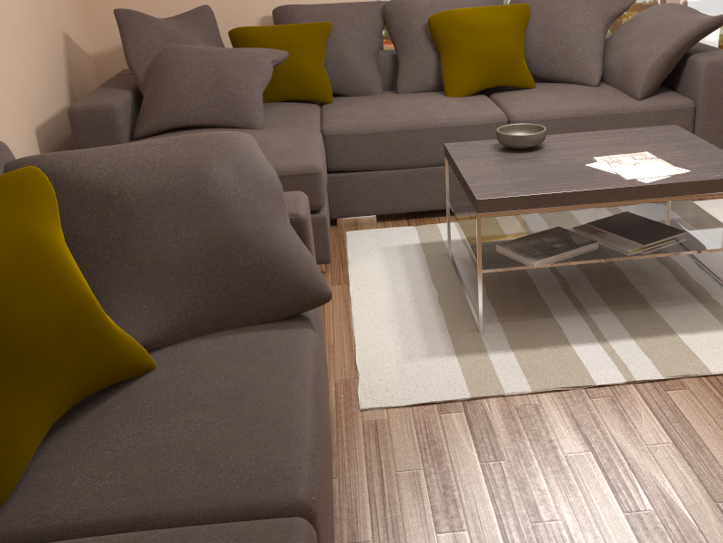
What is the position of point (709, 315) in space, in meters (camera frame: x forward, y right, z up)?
(3.15, 1.39, -0.18)

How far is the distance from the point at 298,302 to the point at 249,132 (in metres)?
2.14

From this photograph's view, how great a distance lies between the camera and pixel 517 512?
7.22ft

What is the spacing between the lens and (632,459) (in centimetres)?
237

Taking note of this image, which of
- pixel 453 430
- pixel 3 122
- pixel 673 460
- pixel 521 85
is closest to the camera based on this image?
pixel 673 460

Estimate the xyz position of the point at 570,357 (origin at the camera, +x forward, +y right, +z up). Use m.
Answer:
(2.94, 0.77, -0.32)

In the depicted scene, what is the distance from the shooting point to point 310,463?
1.60 metres

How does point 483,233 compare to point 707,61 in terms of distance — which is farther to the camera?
point 707,61

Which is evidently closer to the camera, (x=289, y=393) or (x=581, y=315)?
(x=289, y=393)

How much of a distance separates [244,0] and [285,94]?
3.12ft

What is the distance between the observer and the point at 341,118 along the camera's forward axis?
4.39 metres

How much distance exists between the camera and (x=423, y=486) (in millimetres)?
2338

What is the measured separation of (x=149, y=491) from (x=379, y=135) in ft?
9.82

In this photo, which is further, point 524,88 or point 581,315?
point 524,88

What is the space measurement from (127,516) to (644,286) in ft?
8.48

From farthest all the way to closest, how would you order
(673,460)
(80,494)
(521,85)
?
(521,85) > (673,460) > (80,494)

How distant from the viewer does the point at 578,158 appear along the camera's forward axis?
11.0 ft

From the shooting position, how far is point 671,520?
2116 millimetres

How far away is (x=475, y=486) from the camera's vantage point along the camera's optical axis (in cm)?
232

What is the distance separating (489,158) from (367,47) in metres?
1.84

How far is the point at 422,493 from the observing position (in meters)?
2.31

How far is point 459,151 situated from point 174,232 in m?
1.82

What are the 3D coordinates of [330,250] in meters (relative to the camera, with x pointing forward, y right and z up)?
(4.15, -0.15, 0.11)
